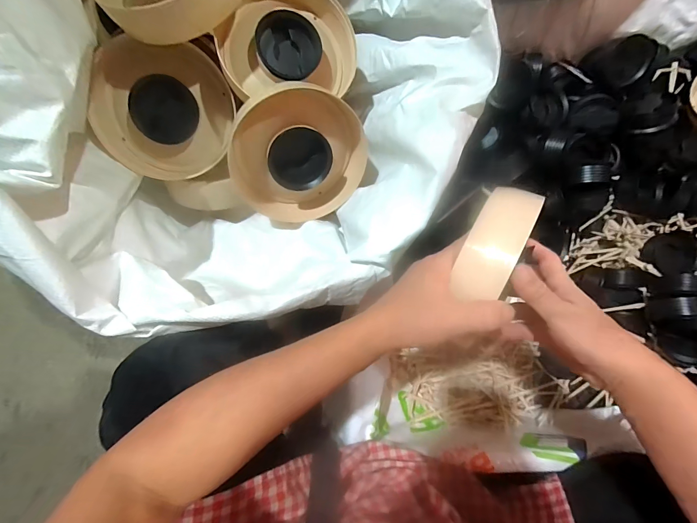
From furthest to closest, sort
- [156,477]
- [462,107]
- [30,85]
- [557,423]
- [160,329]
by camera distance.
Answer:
1. [557,423]
2. [462,107]
3. [160,329]
4. [30,85]
5. [156,477]

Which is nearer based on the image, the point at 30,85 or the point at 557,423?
the point at 30,85

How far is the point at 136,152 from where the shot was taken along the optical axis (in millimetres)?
426

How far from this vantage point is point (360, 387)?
462 mm

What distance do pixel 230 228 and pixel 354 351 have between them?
0.942ft

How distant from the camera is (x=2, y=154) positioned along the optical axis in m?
0.264

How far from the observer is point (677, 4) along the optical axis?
549mm

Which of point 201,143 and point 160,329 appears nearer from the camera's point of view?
point 160,329

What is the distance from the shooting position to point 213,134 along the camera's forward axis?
17.23 inches

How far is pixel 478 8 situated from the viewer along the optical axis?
362 mm

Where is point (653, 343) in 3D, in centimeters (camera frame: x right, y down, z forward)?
(49.0, 13.2, 53.9)

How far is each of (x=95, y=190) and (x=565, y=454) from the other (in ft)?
2.105

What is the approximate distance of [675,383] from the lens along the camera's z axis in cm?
23.2

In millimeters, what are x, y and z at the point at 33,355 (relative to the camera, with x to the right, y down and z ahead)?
(-631, 187, 671)

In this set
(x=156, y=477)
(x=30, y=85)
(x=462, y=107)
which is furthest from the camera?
(x=462, y=107)

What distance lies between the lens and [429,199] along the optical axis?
0.360 m

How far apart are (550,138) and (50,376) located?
40.48 inches

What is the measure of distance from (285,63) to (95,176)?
0.250 metres

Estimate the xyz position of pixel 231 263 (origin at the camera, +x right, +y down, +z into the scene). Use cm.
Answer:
(-15.5, 0.2, 44.6)

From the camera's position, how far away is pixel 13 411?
66.1 cm

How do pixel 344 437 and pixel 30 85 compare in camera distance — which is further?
pixel 344 437

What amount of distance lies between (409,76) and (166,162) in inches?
12.88

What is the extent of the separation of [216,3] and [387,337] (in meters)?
0.367
